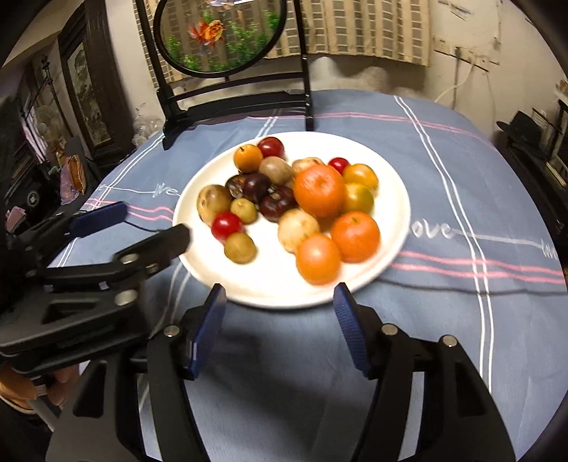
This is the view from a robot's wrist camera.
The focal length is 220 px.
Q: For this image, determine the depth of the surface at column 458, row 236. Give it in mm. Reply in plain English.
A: From the lens, the surface at column 458, row 236 is about 179 millimetres away.
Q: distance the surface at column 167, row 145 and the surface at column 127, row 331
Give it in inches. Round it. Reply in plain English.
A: From the surface at column 167, row 145 to the surface at column 127, row 331 it is 19 inches.
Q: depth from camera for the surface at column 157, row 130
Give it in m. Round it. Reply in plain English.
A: Seen from the camera, the surface at column 157, row 130 lies at a depth of 1.17 metres.
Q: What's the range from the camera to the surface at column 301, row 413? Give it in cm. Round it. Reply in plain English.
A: The surface at column 301, row 413 is at a depth of 12 centimetres.
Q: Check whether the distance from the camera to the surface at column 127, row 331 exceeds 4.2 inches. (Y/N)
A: N
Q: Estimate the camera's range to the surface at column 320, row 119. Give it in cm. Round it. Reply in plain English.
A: The camera sees the surface at column 320, row 119 at a depth of 40 centimetres.
